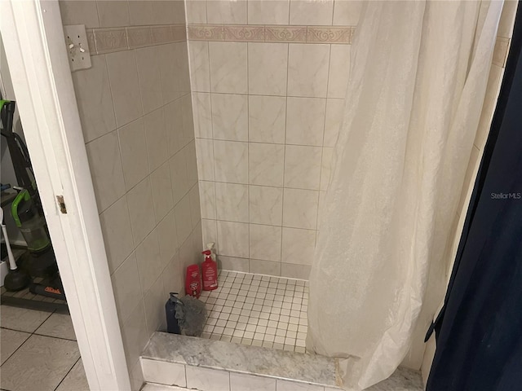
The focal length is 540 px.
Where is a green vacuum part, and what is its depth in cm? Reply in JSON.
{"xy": [30, 222], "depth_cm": 226.4}
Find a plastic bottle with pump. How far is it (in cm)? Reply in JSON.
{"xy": [210, 269], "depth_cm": 235.2}
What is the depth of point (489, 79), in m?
1.514
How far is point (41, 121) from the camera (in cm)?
145.9
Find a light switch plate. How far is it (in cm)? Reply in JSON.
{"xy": [77, 46], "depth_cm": 149.2}
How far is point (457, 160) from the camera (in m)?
1.574
